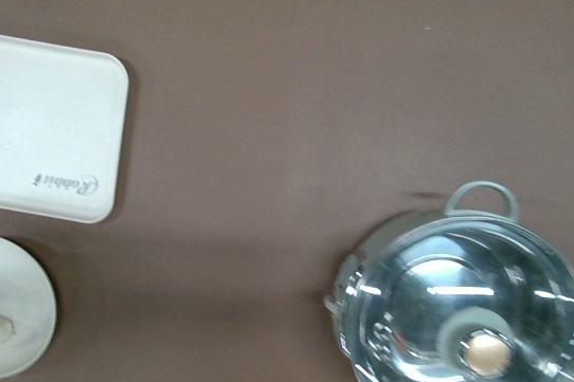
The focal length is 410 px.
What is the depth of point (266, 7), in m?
0.514
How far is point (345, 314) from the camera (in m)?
0.439
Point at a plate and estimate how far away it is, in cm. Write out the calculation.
Pixel: (3, 288)
Endpoints: (11, 241), (11, 376)
Size in pixels = 376 − 241 = 135 px
Real size ≈ 18.8 cm
Distance from the camera = focal length × real size ÷ size in pixels = 410 × 18.8 ÷ 135 = 57.1 cm
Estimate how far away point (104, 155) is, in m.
0.539
